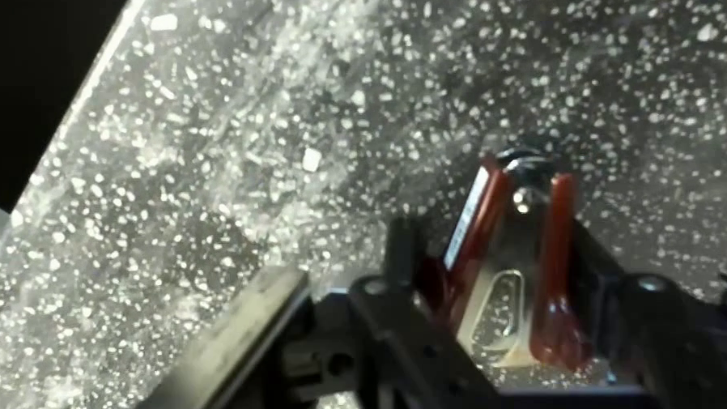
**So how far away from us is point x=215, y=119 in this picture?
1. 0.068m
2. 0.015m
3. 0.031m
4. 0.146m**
4

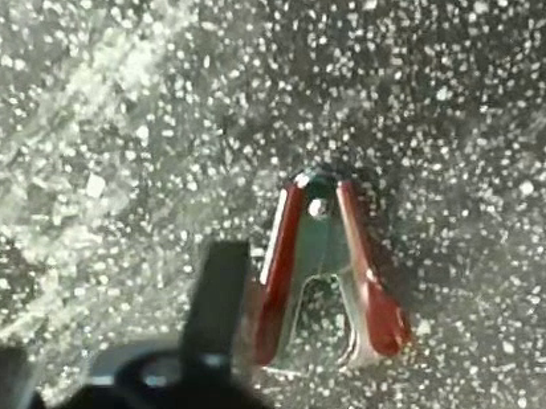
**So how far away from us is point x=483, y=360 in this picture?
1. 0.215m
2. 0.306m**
2

